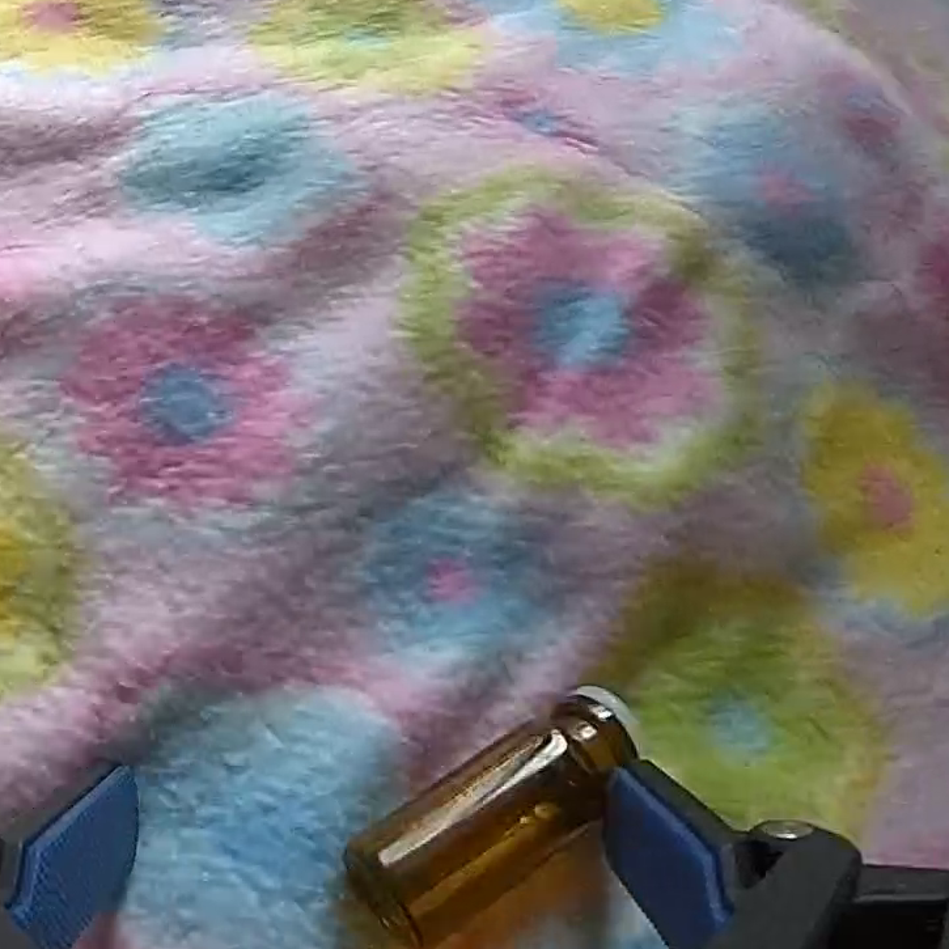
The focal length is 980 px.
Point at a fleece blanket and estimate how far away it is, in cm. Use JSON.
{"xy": [240, 250], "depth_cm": 18.1}
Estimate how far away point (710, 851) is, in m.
0.11
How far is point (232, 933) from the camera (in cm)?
14.5
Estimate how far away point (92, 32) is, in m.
0.21
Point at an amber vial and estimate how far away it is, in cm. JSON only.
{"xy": [487, 822], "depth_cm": 13.2}
